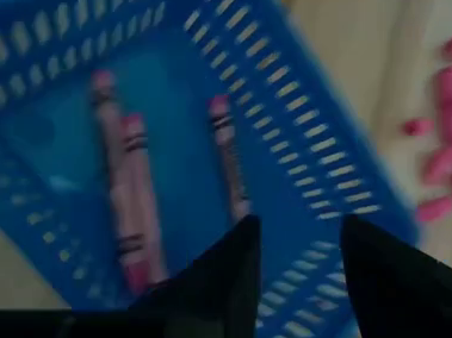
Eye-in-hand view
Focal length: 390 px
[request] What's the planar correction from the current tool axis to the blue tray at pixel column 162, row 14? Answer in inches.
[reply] In the gripper's own frame, pointing the fingers straight at the blue tray at pixel column 162, row 14 calls for a shift of 2.2 inches left and 2.2 inches up.
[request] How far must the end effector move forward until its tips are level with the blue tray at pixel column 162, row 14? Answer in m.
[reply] Roughly 0.084 metres.
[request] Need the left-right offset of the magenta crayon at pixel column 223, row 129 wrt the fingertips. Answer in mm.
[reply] Something like 31 millimetres left.
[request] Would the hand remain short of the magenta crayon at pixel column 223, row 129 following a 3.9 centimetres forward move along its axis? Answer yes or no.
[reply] yes
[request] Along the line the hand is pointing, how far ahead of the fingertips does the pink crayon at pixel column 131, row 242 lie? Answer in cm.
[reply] About 3.7 centimetres, forward only.
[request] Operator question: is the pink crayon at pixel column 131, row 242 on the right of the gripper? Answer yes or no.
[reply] no
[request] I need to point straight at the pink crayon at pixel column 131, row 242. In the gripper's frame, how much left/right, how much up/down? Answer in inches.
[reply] Move the gripper 2.5 inches left and 1.1 inches down.
